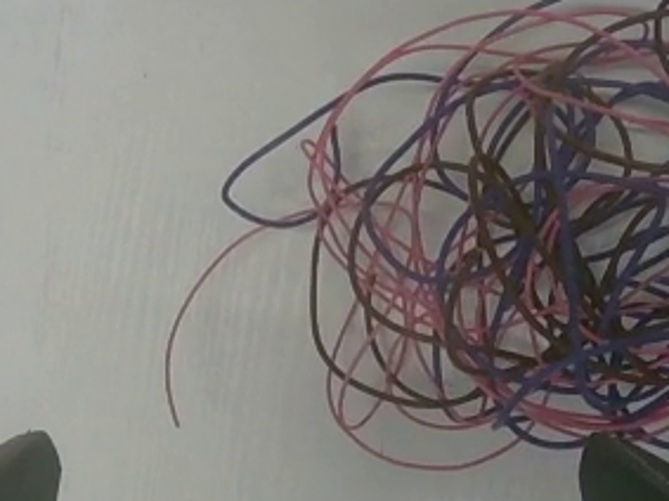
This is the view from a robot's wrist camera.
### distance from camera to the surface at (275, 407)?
11.3 inches

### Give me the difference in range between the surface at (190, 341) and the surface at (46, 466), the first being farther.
6.1 inches

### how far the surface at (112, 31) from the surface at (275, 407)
5.3 inches

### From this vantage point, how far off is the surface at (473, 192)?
10.3 inches

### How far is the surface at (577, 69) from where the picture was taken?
10.0 inches

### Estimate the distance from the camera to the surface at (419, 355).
10.8 inches

